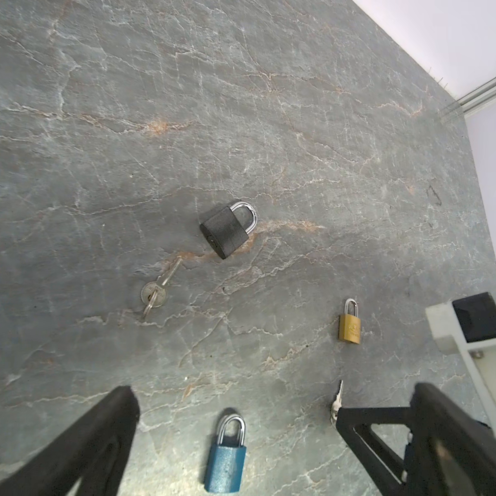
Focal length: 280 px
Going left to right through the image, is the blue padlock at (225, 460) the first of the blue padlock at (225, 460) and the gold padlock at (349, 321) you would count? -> Yes.
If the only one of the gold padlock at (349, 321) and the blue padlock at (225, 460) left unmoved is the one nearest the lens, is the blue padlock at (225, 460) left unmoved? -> Yes.
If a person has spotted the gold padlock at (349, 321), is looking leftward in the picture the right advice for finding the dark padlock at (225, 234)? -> Yes.
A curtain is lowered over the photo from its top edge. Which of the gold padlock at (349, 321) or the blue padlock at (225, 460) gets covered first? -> The gold padlock.
